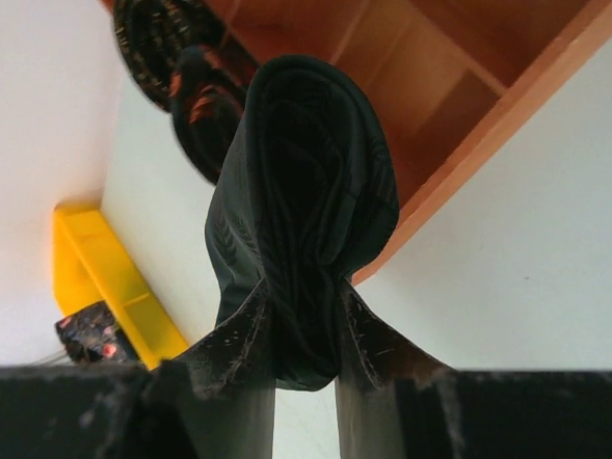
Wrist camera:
Input: Where in the image can you see a wooden tray?
Output: (498, 108)
Input: Report the depth value at the spot at (155, 232). Tell me briefly.
Output: Maybe 56.9 cm.
Input: Point to a dark green roll, then give the depth in centimetres.
Output: (300, 208), 13.1 cm
